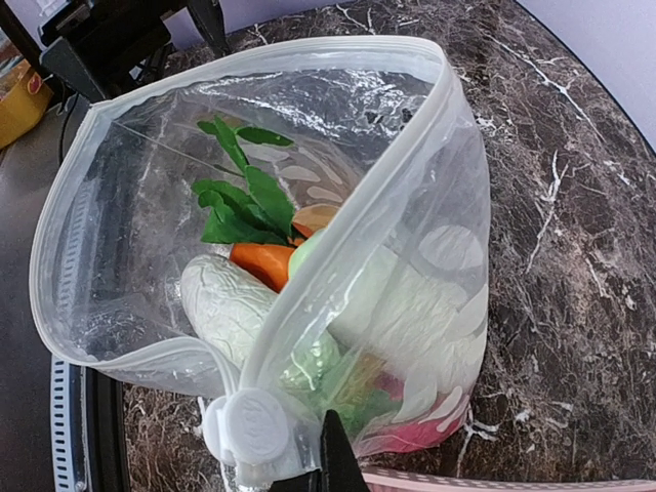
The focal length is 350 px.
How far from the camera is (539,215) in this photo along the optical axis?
1.025 feet

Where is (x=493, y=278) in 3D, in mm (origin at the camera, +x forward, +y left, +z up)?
(296, -162, -29)

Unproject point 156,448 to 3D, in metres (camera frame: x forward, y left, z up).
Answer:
(0.280, 0.159, -0.197)

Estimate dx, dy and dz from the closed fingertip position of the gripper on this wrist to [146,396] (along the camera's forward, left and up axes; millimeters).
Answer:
(212, 175, -99)

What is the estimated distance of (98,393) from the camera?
31.3 centimetres

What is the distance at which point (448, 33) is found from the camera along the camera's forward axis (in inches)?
18.46

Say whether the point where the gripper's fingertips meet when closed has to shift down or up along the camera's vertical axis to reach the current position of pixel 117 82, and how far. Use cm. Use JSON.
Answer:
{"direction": "up", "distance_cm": 16.0}

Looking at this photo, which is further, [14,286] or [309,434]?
[14,286]

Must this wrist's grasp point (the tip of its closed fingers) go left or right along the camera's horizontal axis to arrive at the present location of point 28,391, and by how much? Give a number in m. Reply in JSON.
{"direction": "left", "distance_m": 0.385}

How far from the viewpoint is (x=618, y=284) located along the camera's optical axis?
263 millimetres

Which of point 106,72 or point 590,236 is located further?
point 590,236

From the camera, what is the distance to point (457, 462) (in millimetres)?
235

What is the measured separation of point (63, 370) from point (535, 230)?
21.88 inches

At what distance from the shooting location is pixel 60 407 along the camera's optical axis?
31.1 cm

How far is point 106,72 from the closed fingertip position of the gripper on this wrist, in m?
0.233

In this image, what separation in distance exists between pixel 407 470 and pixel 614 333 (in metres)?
0.232

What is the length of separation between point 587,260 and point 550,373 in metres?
0.122

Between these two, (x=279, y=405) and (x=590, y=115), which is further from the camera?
(x=590, y=115)

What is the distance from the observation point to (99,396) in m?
0.312

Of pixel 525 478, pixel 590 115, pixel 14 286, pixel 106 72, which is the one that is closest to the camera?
pixel 106 72

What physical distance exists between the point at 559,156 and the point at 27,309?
0.736 m

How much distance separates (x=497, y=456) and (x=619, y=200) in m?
0.309

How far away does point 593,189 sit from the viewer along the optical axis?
0.311 m

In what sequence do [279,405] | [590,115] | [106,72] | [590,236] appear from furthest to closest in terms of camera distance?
[590,115] > [590,236] > [106,72] > [279,405]

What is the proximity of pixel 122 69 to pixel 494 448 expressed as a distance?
0.398 metres

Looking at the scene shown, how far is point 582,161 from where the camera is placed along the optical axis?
1.075 ft

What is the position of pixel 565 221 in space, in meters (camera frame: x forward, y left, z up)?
(0.303, -0.257, 0.026)
